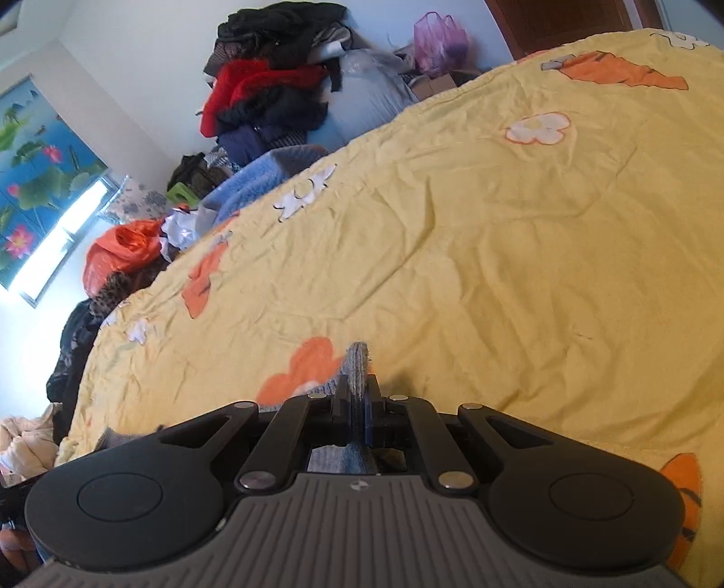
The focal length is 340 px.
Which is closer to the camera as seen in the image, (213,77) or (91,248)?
(91,248)

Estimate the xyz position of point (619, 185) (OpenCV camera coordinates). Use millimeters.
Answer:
(161, -72, 151)

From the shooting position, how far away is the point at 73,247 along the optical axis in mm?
1645

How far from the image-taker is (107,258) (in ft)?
2.696

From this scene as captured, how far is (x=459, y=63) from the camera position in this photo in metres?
1.357

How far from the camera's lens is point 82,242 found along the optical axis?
5.595 ft

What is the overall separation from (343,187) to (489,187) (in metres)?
0.179

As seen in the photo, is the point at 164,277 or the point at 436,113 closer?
the point at 436,113

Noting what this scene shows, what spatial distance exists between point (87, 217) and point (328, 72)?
6.184 feet

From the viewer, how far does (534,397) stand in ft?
0.406

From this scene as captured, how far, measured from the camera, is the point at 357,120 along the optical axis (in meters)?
1.397

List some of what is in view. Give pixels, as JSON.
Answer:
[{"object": "grey ribbed knit garment", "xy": [358, 362]}]

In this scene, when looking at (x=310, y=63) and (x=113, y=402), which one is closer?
(x=113, y=402)

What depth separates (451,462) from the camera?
0.212 feet

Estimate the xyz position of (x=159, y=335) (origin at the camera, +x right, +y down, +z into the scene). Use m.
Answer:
(-0.285, 0.047, 0.425)

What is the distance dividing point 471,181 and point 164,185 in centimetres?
282.9

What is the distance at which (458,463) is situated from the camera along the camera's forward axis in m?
0.064
